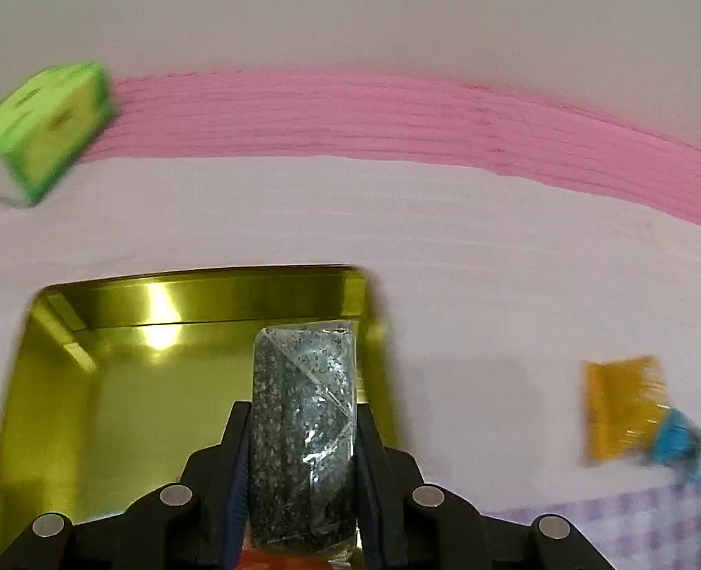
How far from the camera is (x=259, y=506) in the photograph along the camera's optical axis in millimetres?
92

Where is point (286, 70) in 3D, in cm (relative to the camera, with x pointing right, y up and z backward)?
(-6.1, 22.5, -40.2)

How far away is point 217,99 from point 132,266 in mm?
201

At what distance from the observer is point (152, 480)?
0.17 meters

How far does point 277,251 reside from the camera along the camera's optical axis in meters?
0.26

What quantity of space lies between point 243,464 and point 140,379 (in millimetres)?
142

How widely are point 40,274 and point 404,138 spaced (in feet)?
0.99

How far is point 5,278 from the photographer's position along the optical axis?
0.23 metres

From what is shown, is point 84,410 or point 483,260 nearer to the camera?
point 84,410

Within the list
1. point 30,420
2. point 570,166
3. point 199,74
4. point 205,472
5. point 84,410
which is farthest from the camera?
point 199,74

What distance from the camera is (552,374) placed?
22.7 centimetres

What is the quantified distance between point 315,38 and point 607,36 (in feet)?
1.06

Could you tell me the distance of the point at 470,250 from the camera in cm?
27.5

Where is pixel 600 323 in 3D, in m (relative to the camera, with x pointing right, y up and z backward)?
(0.170, -0.024, -0.252)

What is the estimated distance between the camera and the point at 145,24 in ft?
1.16

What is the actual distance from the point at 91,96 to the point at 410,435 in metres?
0.38

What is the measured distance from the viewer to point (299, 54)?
15.94 inches

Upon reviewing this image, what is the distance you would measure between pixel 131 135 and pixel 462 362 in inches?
12.88

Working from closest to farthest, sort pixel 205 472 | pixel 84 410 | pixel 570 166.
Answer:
pixel 205 472 → pixel 84 410 → pixel 570 166

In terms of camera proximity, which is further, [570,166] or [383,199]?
[570,166]

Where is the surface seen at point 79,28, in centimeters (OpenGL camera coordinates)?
(-28.8, 29.3, -33.8)

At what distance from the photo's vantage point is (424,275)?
0.852 ft
